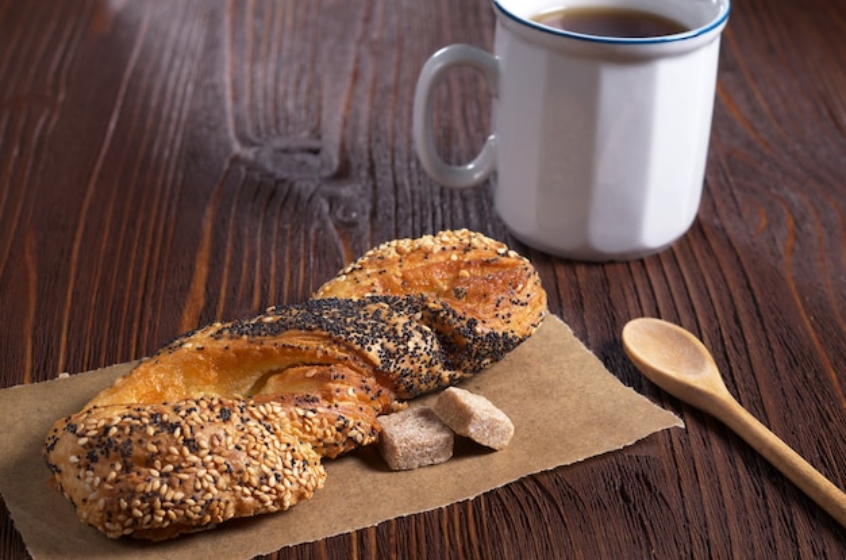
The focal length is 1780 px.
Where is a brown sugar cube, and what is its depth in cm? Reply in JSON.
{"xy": [475, 417], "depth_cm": 53.0}
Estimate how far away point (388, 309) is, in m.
0.556
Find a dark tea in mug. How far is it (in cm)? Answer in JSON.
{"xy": [610, 22], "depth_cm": 62.9}
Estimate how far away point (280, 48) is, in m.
0.824
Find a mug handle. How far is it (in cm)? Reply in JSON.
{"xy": [426, 119], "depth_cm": 65.1}
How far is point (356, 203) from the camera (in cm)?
69.0
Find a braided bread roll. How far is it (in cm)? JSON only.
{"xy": [288, 388], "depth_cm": 53.4}
